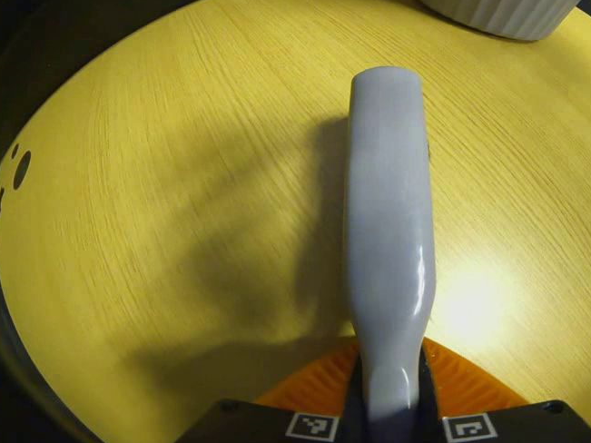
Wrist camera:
What's the camera's distance to the spot at pixel (325, 211)? A rough figure will do.
18 centimetres
Guess how far the spot at pixel (537, 263) is from the lens. A rough figure will do.
15 centimetres
checking depth order, the spot at pixel (586, 280) or the spot at pixel (571, 48) nearer the camera?
The spot at pixel (586, 280)
From where this photo was taken, how far away is the spot at pixel (489, 369)? A rough figure will do.
14 centimetres
I wonder if the spot at pixel (408, 176) is further away from the camera than the spot at pixel (280, 201). (Y/N)
N
How far apart, point to point, are the spot at pixel (280, 201) and the spot at pixel (408, 176)? A rough figure will do.
10 centimetres
